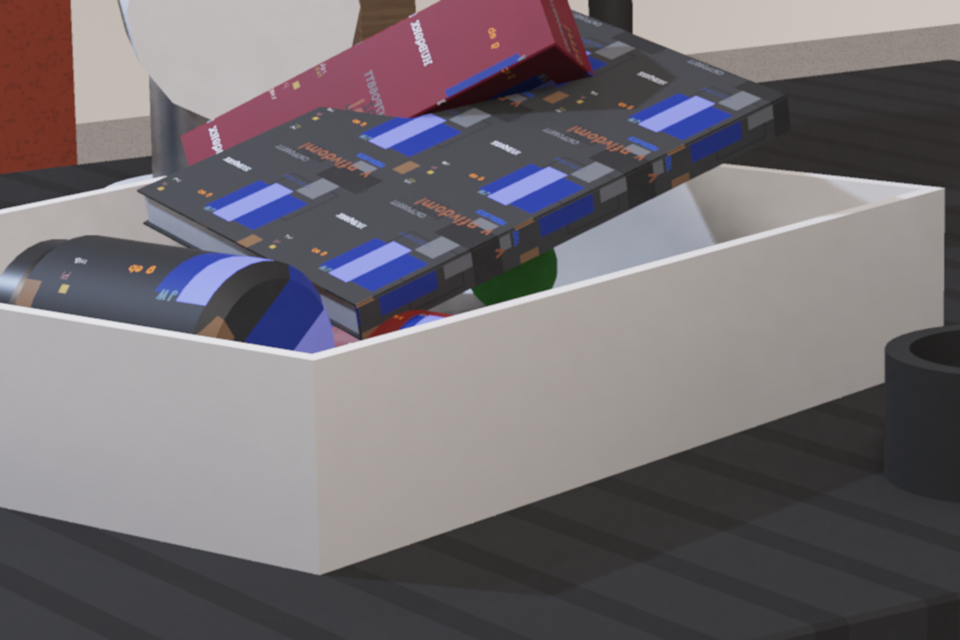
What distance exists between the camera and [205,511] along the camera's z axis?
1.27 meters

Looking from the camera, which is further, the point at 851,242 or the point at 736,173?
the point at 736,173

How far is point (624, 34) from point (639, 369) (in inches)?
9.16

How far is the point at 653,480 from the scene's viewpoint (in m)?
1.36

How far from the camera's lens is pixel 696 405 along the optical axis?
1402 mm

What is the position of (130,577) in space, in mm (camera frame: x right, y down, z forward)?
(-119, 88, 1239)

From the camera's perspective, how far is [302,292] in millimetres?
1353

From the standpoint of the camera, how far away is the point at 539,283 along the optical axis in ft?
5.06

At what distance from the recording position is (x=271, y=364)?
1.24 metres

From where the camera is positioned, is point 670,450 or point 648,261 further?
point 648,261

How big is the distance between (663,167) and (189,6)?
0.34 metres

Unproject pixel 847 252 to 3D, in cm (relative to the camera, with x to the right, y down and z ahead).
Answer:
(14.9, -2.7, 147.3)

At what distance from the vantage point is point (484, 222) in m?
1.42

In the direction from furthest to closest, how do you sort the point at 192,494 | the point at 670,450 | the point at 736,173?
the point at 736,173 → the point at 670,450 → the point at 192,494

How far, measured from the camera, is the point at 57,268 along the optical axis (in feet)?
4.51

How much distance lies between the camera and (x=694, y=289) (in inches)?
54.81

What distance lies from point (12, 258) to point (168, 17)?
0.752ft

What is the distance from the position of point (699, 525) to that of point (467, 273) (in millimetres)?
167

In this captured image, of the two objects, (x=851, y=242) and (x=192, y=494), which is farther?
(x=851, y=242)

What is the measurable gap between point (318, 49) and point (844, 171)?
40.8cm

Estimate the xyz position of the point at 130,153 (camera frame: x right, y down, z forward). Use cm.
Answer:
(-57.5, -27.4, 597.0)

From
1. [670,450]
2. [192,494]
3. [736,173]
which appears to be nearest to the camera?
[192,494]

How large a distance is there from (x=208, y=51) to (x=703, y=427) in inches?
16.10
